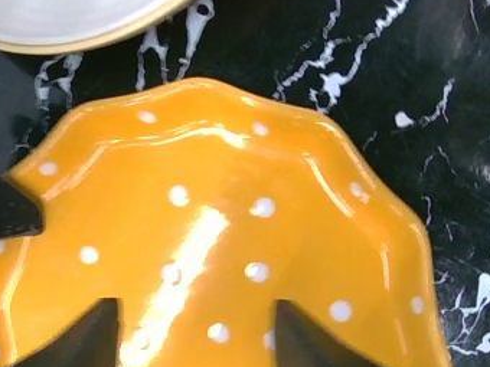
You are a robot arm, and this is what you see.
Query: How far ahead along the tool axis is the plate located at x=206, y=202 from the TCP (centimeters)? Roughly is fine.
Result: 8 cm.
